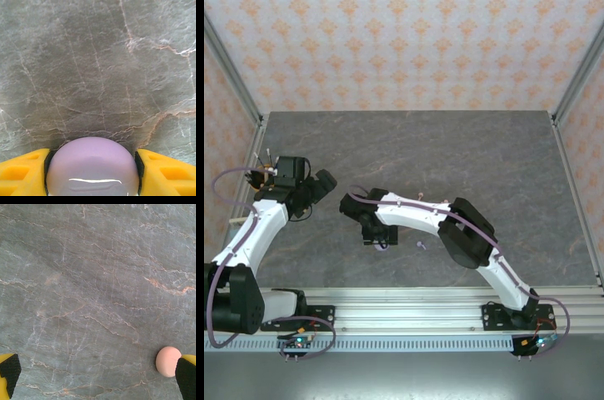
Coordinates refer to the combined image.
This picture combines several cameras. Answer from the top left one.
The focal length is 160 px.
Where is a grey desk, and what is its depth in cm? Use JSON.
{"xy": [84, 61], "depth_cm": 7.5}
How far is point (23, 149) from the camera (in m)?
0.09
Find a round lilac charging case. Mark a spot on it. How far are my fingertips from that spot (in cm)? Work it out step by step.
Where the fingertips would meet: pixel (94, 156), depth: about 9.3 cm
Round lilac charging case: pixel (92, 157), depth: about 7.5 cm
Forward = object depth - fingertip depth = 7.5 - 9.3 = -1.8 cm
Right of the fingertips: about -0.1 cm
Down from the fingertips: about -0.6 cm
Distance = sqrt(forward^2 + right^2 + down^2) = sqrt((-1.8)^2 + (-0.1)^2 + (-0.6)^2) = 1.9 cm
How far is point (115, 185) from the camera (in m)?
0.07
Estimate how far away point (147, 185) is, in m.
0.07
